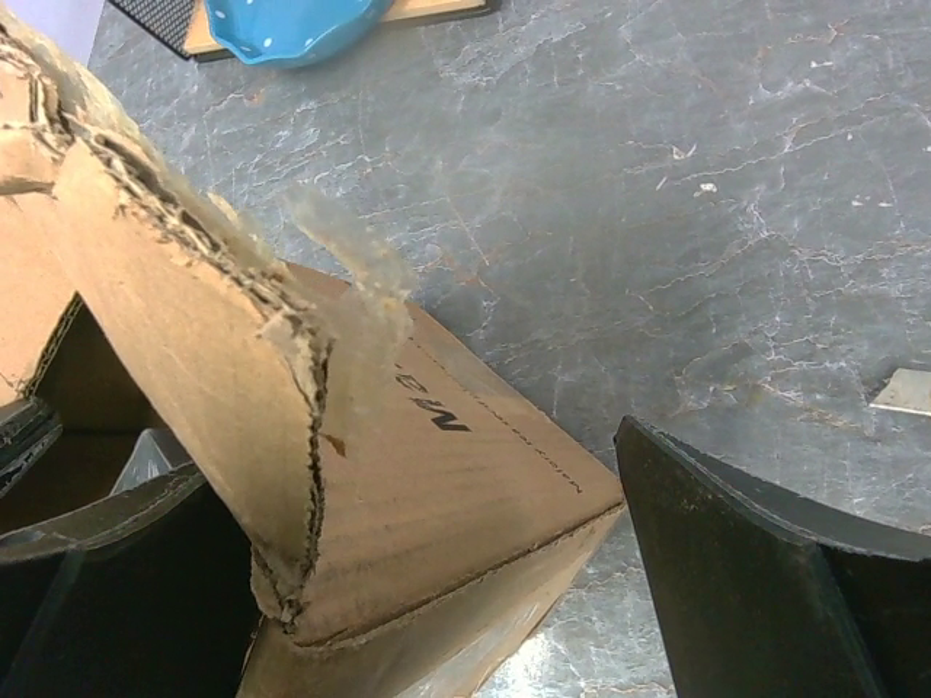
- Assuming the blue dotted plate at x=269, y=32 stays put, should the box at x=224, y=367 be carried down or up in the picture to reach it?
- up
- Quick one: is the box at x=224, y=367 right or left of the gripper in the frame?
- left
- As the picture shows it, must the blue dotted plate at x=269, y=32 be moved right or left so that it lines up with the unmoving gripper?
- right
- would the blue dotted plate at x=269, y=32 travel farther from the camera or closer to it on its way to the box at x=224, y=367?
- closer
